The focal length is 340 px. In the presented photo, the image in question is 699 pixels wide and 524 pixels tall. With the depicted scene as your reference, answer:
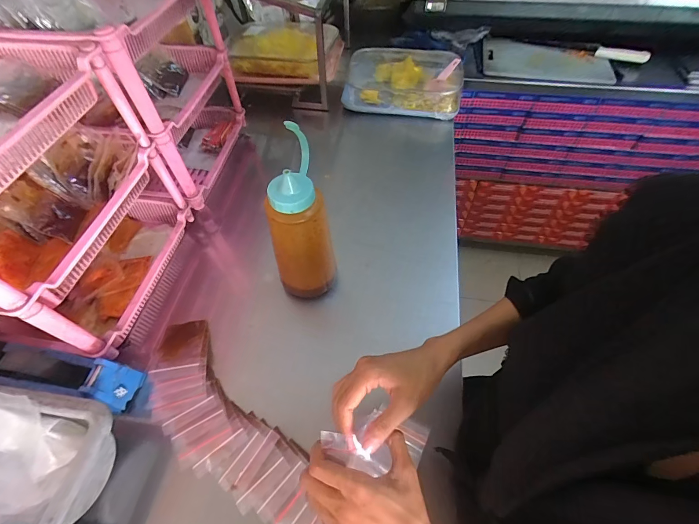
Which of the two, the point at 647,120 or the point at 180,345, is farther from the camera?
the point at 647,120

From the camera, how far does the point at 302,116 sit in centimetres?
93.9

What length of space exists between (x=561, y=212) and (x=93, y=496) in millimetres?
1649

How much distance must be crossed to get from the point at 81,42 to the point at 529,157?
1286 mm

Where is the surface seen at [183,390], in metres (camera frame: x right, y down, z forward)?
(-0.233, 0.180, 0.474)

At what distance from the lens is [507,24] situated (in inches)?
43.11

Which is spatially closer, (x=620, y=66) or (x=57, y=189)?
(x=57, y=189)

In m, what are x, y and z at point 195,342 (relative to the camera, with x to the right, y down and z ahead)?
(-0.237, 0.124, 0.520)

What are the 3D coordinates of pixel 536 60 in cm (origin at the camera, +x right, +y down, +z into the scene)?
(58.6, -63.1, 105.8)

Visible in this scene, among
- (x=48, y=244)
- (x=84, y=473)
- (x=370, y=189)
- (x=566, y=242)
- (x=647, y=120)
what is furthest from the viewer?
(x=566, y=242)

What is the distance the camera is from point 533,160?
4.061 feet

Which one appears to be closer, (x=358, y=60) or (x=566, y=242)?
(x=358, y=60)

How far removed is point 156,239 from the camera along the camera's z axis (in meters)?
0.662

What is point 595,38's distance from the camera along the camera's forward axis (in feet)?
3.501

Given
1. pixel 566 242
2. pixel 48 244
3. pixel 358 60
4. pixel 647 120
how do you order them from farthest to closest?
pixel 566 242 → pixel 647 120 → pixel 358 60 → pixel 48 244

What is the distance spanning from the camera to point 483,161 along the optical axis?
4.175 feet

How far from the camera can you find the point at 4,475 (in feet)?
1.313

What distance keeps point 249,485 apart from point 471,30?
53.89 inches

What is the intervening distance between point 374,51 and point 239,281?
0.753 meters

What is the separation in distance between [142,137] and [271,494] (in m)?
0.525

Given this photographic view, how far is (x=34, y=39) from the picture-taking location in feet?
1.397

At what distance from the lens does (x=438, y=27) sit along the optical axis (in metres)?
1.135

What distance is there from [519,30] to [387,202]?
0.855 metres
